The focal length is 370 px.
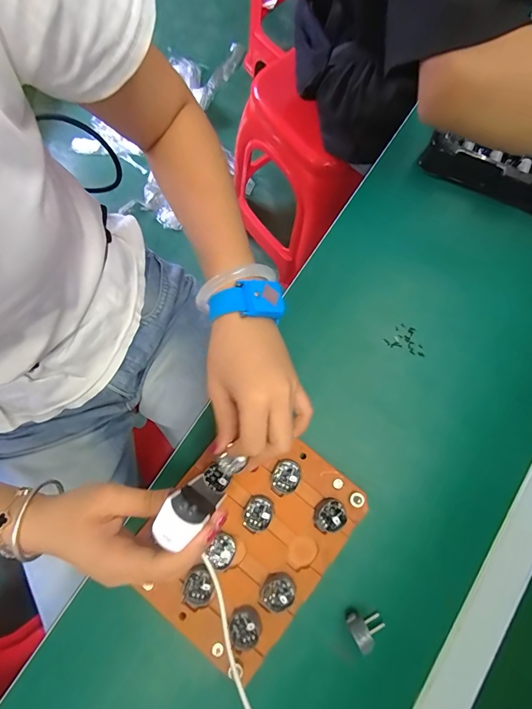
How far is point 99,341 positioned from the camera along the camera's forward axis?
392mm

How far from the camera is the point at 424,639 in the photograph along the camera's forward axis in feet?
1.035

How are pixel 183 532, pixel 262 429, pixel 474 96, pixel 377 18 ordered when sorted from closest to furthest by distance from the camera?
pixel 183 532 → pixel 262 429 → pixel 474 96 → pixel 377 18

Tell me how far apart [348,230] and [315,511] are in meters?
0.308

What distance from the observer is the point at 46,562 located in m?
0.445

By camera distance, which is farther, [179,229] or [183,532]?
[179,229]

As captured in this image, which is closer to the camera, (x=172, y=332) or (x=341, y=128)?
(x=172, y=332)

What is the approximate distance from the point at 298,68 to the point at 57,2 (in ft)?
2.104

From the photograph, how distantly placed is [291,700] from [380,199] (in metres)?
0.492

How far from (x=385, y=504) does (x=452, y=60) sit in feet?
1.260

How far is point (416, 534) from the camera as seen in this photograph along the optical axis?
35.7cm

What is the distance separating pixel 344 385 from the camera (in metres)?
0.388

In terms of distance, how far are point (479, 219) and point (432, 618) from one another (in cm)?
41.3

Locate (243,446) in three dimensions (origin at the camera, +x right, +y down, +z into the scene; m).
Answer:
(-0.017, 0.068, 0.272)

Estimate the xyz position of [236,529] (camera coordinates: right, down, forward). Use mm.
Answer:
(-26, 158, 335)

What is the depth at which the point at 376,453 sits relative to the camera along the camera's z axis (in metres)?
0.380

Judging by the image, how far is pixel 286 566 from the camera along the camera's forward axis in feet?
1.081

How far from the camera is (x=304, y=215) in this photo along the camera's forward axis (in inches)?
32.06

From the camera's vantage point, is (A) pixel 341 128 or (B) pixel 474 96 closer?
(B) pixel 474 96

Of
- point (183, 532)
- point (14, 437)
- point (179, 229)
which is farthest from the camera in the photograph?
point (179, 229)

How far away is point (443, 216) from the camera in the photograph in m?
0.436

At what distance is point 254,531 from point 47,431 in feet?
0.933

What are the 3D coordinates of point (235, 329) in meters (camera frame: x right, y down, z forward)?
(-0.023, -0.019, 0.276)
